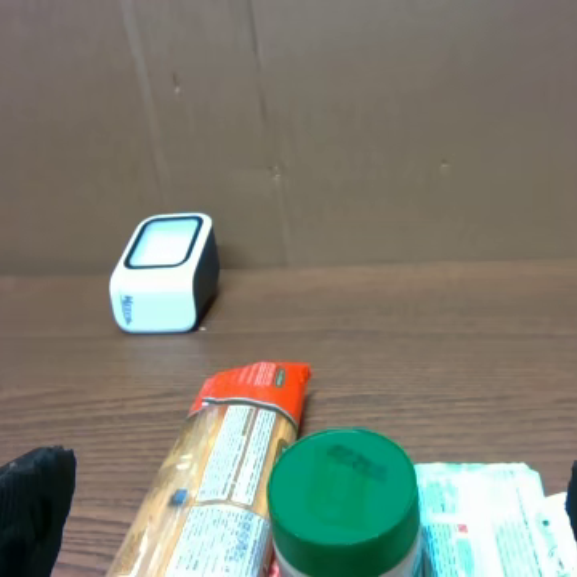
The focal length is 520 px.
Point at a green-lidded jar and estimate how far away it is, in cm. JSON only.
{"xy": [343, 497], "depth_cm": 21.4}
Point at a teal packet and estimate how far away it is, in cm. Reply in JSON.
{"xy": [488, 513], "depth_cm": 26.4}
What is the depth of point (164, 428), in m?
0.39
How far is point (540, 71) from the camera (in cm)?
51.2
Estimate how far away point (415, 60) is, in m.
0.53
